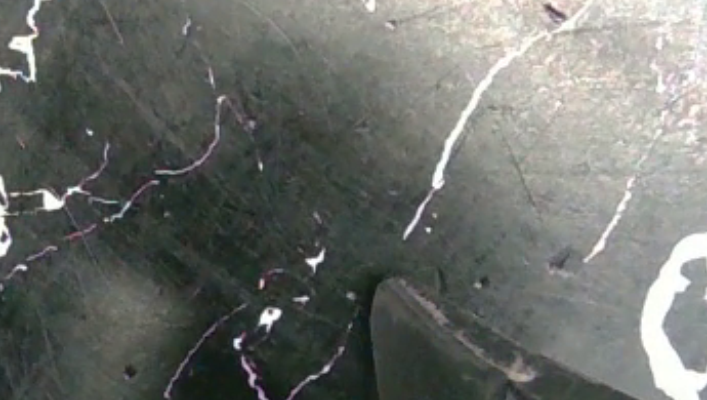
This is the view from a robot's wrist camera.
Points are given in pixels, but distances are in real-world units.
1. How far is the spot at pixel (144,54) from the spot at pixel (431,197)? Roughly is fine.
Close to 6 cm.
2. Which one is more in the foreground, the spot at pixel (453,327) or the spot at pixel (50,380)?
The spot at pixel (453,327) is in front.
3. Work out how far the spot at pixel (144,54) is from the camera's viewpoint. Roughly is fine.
15 cm or so.
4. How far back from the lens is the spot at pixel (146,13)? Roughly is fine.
About 15 cm.
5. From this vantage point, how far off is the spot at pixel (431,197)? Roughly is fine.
16 cm.
